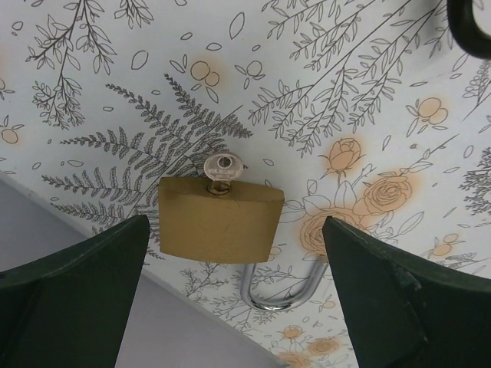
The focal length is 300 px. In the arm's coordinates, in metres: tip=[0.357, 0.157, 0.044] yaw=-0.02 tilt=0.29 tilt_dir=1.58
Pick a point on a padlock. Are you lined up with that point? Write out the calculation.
Padlock: at (219, 218)
Where the gripper would land: (237, 212)
Offset right in the picture ≈ -0.010 m
Offset up in the picture ≈ -0.004 m
Picture right, in the arm's axes = (cos(yaw), sin(yaw)) = (cos(-0.02), sin(-0.02)) = (1.000, -0.020)
Picture up, in the arm's axes = (-sin(yaw), cos(yaw)) = (0.020, 1.000)
Move = offset right × picture right + offset up × picture up = -0.010 × (1.000, -0.020) + (-0.004) × (0.020, 1.000) = (-0.010, -0.004) m
Target = tip + move = (0.357, 0.157) + (-0.010, -0.004) = (0.347, 0.153) m
Distance to move = √((-0.010)² + (-0.004)²) = 0.011 m
Lined up (within 0.02 m)? 0.011 < 0.02, so yes
